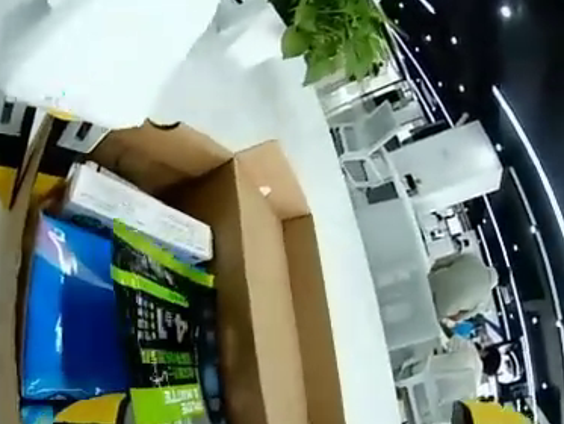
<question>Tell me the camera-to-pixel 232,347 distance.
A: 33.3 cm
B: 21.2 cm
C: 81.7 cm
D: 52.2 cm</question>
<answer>B: 21.2 cm</answer>
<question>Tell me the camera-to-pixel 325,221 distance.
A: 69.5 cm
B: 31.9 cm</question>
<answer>A: 69.5 cm</answer>
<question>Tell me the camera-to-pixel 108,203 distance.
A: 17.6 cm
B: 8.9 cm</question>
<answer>A: 17.6 cm</answer>
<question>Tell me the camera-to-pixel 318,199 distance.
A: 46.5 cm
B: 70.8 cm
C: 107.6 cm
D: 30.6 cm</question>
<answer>B: 70.8 cm</answer>
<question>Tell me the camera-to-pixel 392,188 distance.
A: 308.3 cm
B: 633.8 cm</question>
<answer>A: 308.3 cm</answer>
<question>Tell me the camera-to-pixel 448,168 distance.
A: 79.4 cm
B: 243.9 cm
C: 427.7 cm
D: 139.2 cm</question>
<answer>C: 427.7 cm</answer>
